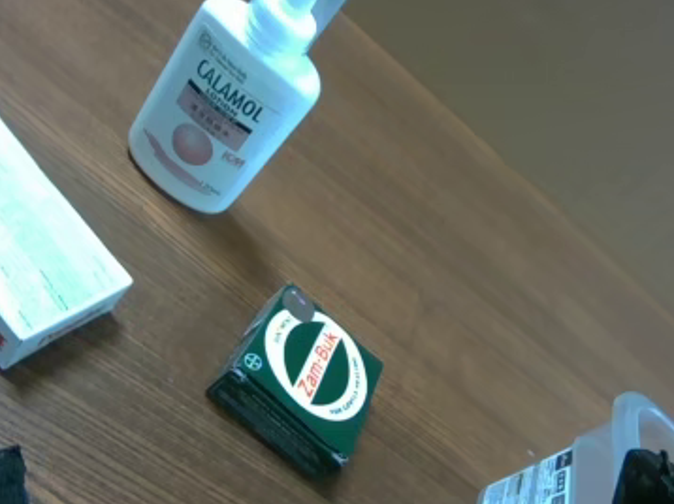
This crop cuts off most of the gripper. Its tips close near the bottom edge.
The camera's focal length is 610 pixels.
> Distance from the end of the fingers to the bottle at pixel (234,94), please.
7.9 in
